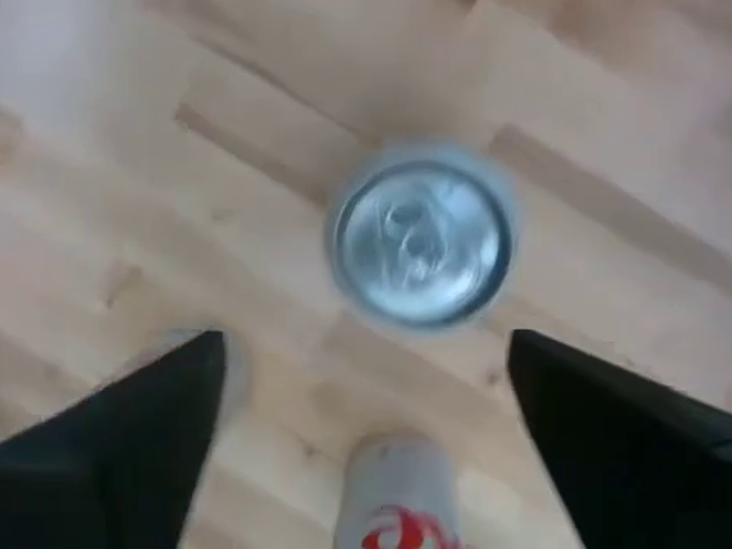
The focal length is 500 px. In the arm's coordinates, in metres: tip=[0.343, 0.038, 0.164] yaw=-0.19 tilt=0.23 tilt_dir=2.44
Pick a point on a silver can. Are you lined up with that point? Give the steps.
Silver can: pixel (423, 215)
Spot straight below the gripper: (397, 294)
Error right in the image: about 0.006 m
Error up in the image: about 0.025 m
Image right, in the arm's axes = (cos(yaw), sin(yaw)) = (cos(-0.19), sin(-0.19)) = (0.982, -0.189)
Image up, in the arm's axes = (-sin(yaw), cos(yaw)) = (0.189, 0.982)
Move = error right * image right + error up * image up = 0.006 * (0.982, -0.189) + 0.025 * (0.189, 0.982) = (0.011, 0.023) m
Target = tip + move = (0.343, 0.038) + (0.011, 0.023) = (0.354, 0.061) m
Distance to move = sqrt(0.011^2 + 0.023^2) = 0.025 m
Lined up (within 0.02 m)? 0.025 >= 0.02, so no
